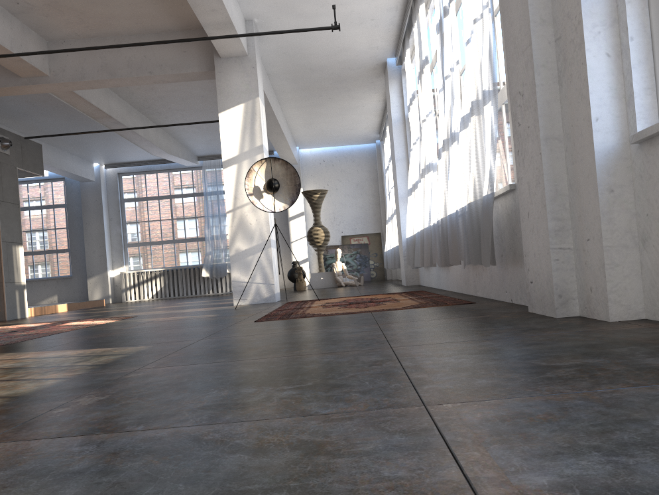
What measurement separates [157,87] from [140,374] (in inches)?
373

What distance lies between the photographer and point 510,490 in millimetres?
859

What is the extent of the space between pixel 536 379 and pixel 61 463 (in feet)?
3.95

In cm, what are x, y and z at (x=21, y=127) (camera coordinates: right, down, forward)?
(-655, -254, 1283)

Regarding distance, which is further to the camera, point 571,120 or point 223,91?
point 223,91

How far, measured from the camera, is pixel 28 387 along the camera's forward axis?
232 cm

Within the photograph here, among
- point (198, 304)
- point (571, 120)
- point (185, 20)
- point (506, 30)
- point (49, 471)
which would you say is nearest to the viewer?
point (49, 471)

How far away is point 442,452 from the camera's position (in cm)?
107

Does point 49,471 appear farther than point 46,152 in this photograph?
No

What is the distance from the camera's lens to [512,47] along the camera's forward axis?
352cm

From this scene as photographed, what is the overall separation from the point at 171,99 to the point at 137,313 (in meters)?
5.06

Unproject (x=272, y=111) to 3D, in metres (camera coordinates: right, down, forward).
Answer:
(-1.07, -2.56, 11.18)

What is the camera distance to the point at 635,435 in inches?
41.5

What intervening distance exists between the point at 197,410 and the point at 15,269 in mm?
10317

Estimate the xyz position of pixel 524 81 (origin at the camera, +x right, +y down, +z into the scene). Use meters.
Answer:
(1.12, -0.95, 3.35)

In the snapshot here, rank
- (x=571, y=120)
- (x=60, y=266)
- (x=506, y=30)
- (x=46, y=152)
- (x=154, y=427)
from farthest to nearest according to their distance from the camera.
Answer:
(x=60, y=266) > (x=46, y=152) > (x=506, y=30) > (x=571, y=120) > (x=154, y=427)

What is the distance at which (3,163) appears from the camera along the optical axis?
34.5 ft

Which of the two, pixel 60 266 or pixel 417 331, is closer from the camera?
pixel 417 331

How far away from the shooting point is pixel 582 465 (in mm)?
932

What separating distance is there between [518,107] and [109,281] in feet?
50.9

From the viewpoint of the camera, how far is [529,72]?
3255mm

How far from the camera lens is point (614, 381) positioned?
1499mm

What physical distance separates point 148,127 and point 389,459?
11.1m
